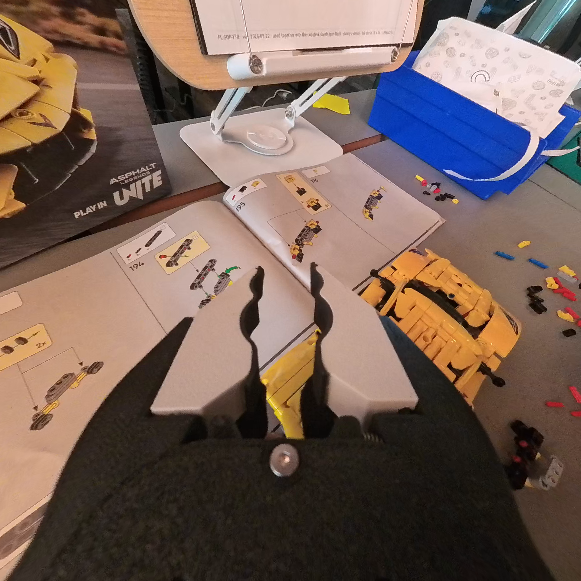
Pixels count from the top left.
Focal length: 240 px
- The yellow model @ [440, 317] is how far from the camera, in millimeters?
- about 184 mm
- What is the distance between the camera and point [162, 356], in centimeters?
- about 7.7 cm
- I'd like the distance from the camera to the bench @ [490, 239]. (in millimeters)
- about 357 mm
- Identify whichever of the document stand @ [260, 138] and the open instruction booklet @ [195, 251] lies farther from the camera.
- the document stand
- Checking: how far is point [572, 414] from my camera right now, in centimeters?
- about 23.3 cm
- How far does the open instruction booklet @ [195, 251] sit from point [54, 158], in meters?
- about 0.125 m
